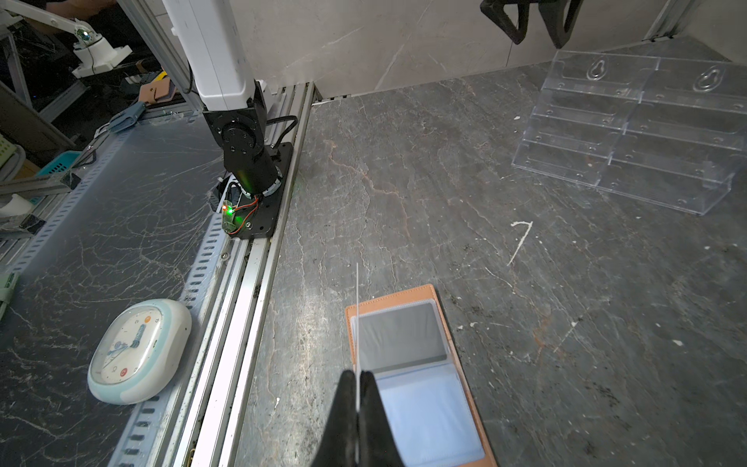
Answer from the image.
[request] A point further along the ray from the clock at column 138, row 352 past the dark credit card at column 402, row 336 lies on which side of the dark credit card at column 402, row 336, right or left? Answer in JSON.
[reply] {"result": "right"}
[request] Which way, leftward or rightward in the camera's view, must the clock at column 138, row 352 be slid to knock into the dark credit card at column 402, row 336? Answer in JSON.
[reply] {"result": "rightward"}
